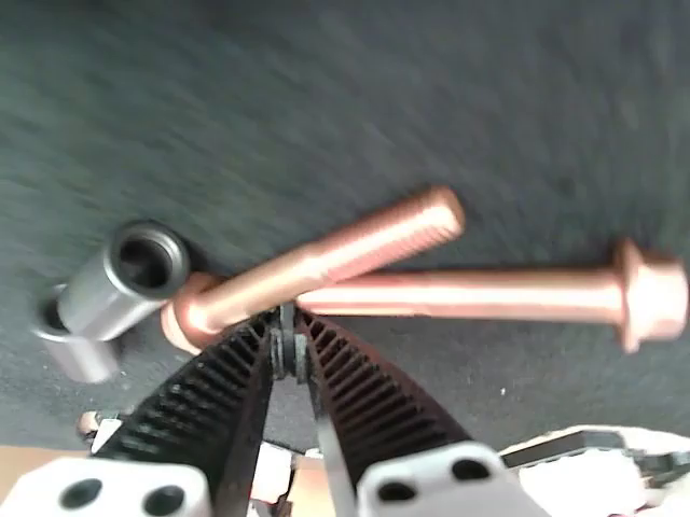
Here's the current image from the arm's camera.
Prompt: please estimate depth for the tilted bolt @ (335, 253)
Answer in inches.
Response: The tilted bolt @ (335, 253) sits 4.5 in from the camera.

Prompt: From the surface at (419, 137), how far is the tilted bolt @ (335, 253)? Answer in inches.
Response: The real-world distance between the surface at (419, 137) and the tilted bolt @ (335, 253) is approximately 1.3 in.

Prompt: depth of the surface at (66, 165)
Answer in inches.
Response: The distance from the camera to the surface at (66, 165) is 4.4 in.

Prompt: what's the real distance the flat-lying bolt @ (485, 294) to the surface at (287, 362)
Answer in inches.
Response: The flat-lying bolt @ (485, 294) and the surface at (287, 362) are 2.1 in apart.

Prompt: Distance from camera to the flat-lying bolt @ (485, 294): does it exceed 2.9 in?
Response: yes

Prompt: depth from camera for the surface at (341, 362)
Answer in inches.
Response: The surface at (341, 362) has a depth from the camera of 4.4 in.

Prompt: Q: distance between the surface at (170, 271) and the surface at (341, 362)? Answer in inches.
Response: The real-world distance between the surface at (170, 271) and the surface at (341, 362) is approximately 2.0 in.

Prompt: How far into the scene is the surface at (80, 502), counting from the camera? Answer in inches.
Response: The distance from the camera to the surface at (80, 502) is 2.8 in.

